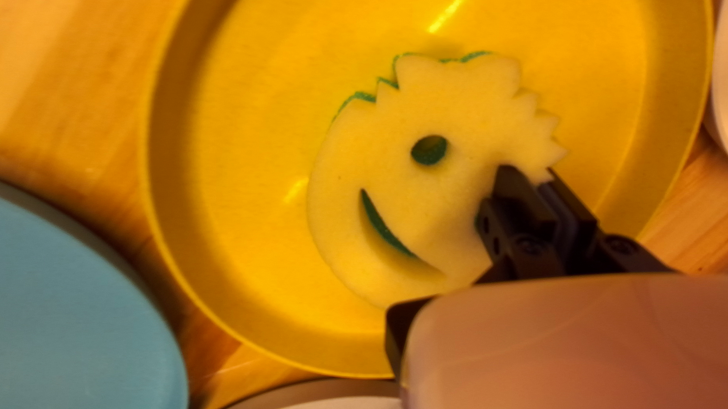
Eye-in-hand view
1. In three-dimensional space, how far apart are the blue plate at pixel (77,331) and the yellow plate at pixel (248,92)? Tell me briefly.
Somewhere around 146mm.
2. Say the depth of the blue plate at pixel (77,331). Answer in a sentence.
I'd say 197mm.
